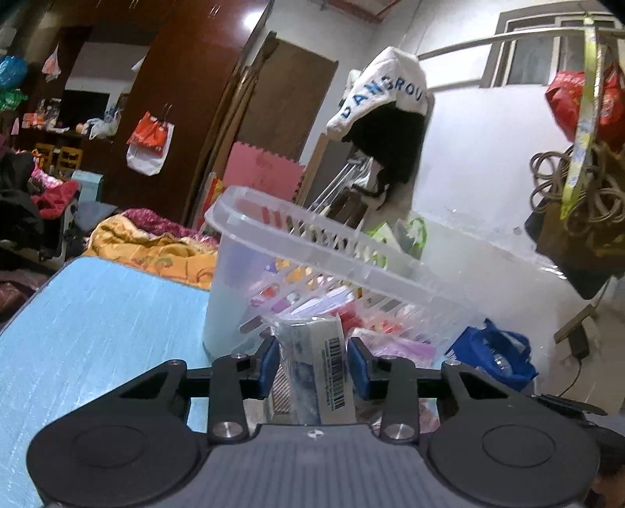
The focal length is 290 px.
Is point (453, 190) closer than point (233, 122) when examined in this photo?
Yes

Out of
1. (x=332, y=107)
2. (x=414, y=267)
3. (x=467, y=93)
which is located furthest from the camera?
(x=332, y=107)

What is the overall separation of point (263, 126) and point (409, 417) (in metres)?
2.835

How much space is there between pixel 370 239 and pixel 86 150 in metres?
2.495

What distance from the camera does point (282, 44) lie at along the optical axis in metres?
2.134

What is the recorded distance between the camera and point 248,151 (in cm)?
243.4

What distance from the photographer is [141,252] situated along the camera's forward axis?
2.902 ft

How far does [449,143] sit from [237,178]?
75.86 inches

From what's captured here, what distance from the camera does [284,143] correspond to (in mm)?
2588

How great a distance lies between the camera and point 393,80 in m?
1.068

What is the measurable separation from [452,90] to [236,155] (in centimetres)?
191.0

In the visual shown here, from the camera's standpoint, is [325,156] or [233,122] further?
[325,156]

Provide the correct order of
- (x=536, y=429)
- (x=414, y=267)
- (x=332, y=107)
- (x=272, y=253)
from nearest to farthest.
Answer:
(x=536, y=429)
(x=272, y=253)
(x=414, y=267)
(x=332, y=107)

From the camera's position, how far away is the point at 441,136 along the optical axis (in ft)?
3.748

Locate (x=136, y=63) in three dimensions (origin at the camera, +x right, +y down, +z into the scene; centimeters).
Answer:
(-162.0, -196.6, 174.7)

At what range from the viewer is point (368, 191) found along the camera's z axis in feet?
4.635

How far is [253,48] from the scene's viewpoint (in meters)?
2.067

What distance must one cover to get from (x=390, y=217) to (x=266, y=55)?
6.966 feet

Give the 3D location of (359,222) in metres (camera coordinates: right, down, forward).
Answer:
(0.272, -0.320, 1.644)

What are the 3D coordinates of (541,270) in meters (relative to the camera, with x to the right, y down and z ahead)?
(0.643, -0.021, 0.632)

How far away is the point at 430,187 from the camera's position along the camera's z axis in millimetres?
1169

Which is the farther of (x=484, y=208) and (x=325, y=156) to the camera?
(x=325, y=156)

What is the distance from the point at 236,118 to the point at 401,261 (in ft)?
8.023
